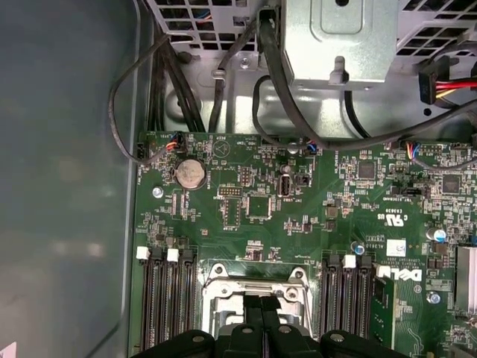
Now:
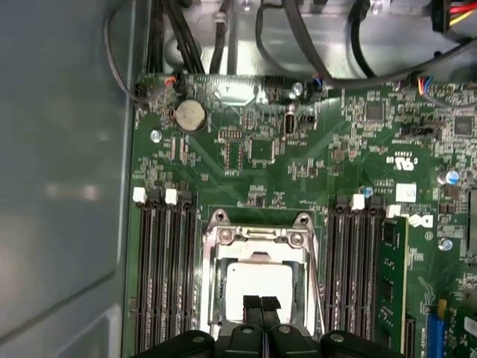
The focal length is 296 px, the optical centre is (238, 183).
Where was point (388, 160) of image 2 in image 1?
[379, 217]
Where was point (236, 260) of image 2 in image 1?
[234, 313]
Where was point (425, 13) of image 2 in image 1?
[415, 70]
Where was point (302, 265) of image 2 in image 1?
[296, 318]
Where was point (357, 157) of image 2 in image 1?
[350, 214]
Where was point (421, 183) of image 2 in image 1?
[410, 239]
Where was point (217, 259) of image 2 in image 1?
[216, 312]
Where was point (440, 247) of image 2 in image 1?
[428, 300]
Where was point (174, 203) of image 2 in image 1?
[176, 260]
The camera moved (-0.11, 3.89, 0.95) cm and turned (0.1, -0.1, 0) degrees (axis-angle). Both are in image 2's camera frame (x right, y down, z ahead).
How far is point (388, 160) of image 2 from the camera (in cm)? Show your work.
In image 1: (379, 217)
Lens distortion: small
Corrected for the turn = (379, 217) rotated by (-0.1, 0.1, 0) degrees = (380, 218)
Shift in y = 218 - 160 = 58 px
Pixels from centre = 218 - 183 = 35 px
Depth = (focal length * move down - pixels from centre * move ahead) / shift = (296 * 3.89 - 35 * 0.95) / 58 = (1151.44 - 33.25) / 58 = 1118.19 / 58 = 19.3 cm
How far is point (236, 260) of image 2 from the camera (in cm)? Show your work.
In image 1: (234, 313)
Lens distortion: small
Corrected for the turn = (234, 313) rotated by (-0.1, 0.1, 0) degrees = (235, 314)
Shift in y = 314 - 260 = 54 px
Pixels from centre = 314 - 183 = 131 px
Depth = (focal length * move down - pixels from centre * move ahead) / shift = (296 * 3.89 - 131 * 0.95) / 54 = (1151.44 - 124.45) / 54 = 1026.99 / 54 = 19.0 cm
